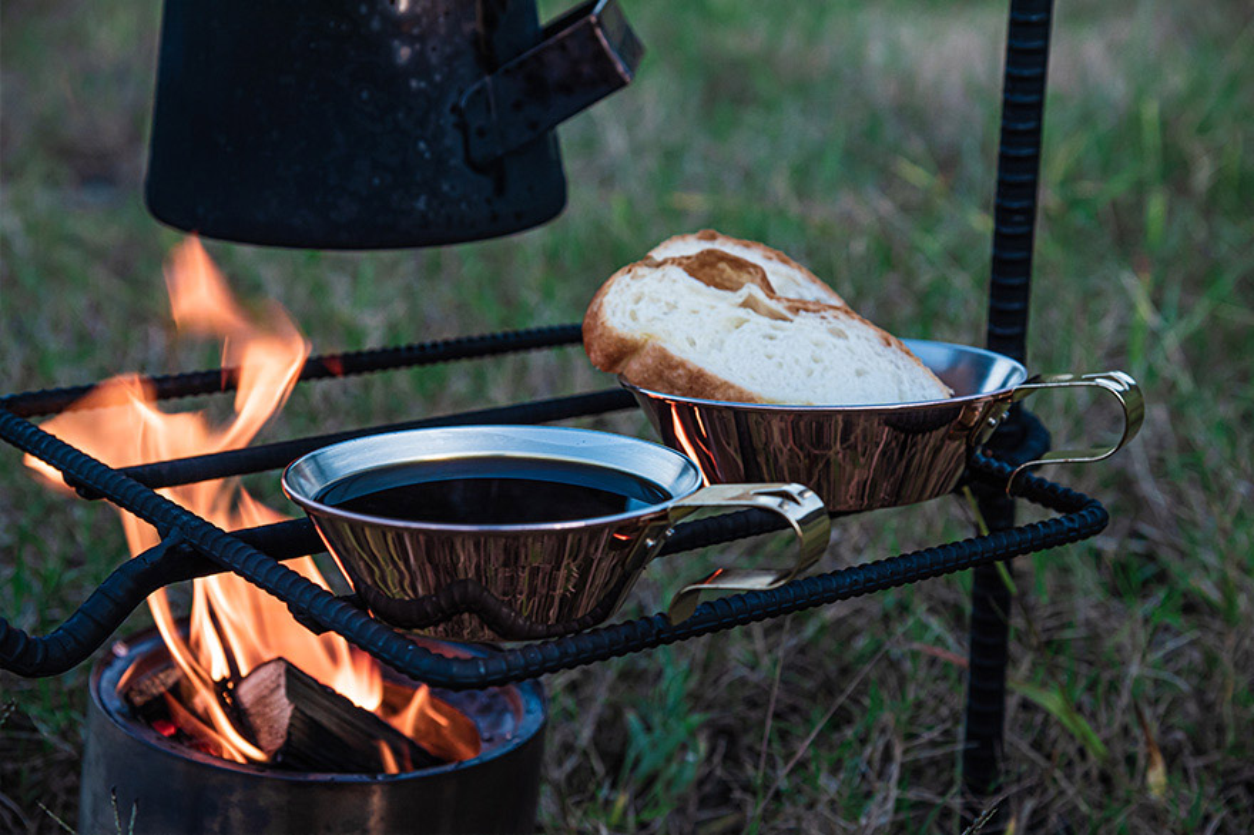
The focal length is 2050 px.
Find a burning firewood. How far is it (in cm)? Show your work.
Location: (319, 725)
Edge pixels: (235, 690), (438, 764)
Size in pixels = √((438 − 235)² + (764 − 690)²) = 216 px
Physical size ≈ 7.6 cm
Depth = focal length × physical size ÷ size in pixels = 2050 × 7.6 ÷ 216 = 72.1 cm
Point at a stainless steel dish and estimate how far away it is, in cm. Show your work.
Location: (539, 546)
Edge pixels: (287, 490), (825, 533)
Size in pixels = √((825 − 287)² + (533 − 490)²) = 540 px
Physical size ≈ 15.0 cm
Depth = focal length × physical size ÷ size in pixels = 2050 × 15.0 ÷ 540 = 56.9 cm
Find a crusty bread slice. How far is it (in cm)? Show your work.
Location: (743, 338)
Edge pixels: (589, 307), (948, 389)
Size in pixels = √((948 − 589)² + (389 − 307)²) = 368 px
Physical size ≈ 12.6 cm
Depth = focal length × physical size ÷ size in pixels = 2050 × 12.6 ÷ 368 = 70.2 cm
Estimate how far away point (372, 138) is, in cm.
71.6
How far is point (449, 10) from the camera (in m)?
0.721
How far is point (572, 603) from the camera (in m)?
0.578
